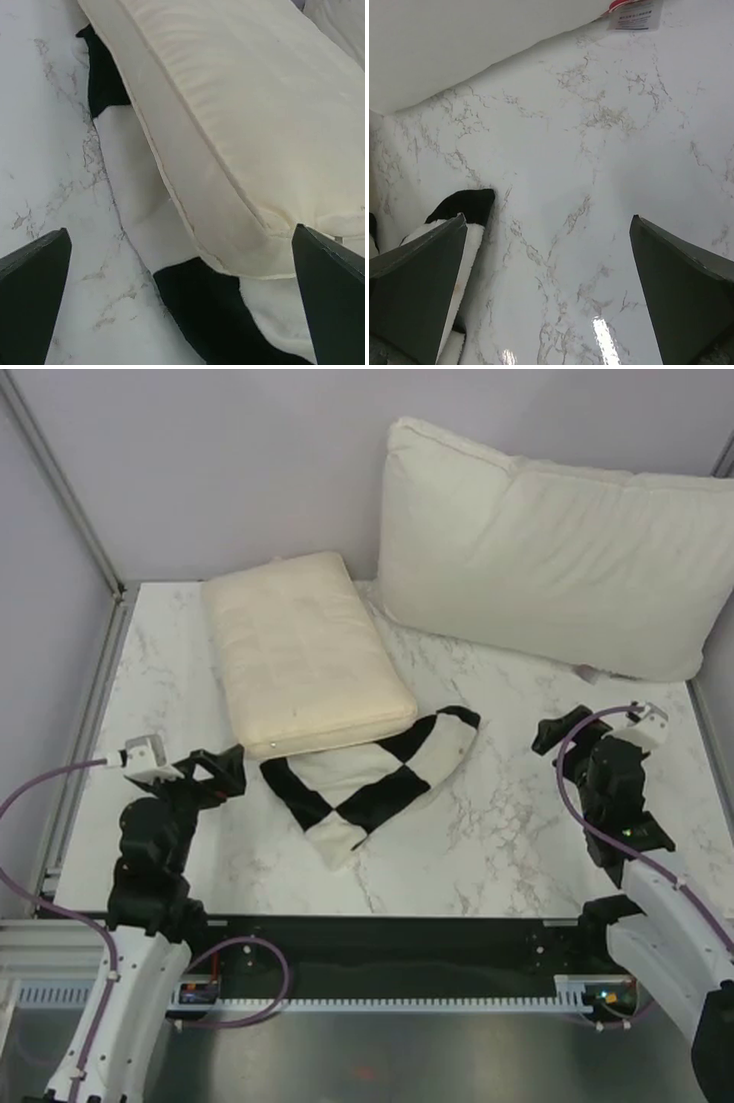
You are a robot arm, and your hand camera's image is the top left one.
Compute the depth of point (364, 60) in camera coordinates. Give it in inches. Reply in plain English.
The camera is 19.5 in from point (364, 60).

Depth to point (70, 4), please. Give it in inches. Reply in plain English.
17.0 in or so.

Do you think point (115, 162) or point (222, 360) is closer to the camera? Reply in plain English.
Pretty sure it's point (222, 360).

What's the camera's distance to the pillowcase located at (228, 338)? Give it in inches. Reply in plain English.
Estimated at 10.2 in.

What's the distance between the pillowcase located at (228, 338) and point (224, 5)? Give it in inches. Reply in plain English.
I get 10.0 in.

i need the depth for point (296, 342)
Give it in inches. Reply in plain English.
Point (296, 342) sits about 11.0 in away.

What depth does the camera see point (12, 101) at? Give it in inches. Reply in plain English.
Somewhere near 13.1 in.

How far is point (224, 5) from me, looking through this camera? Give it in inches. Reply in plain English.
Maybe 12.5 in.

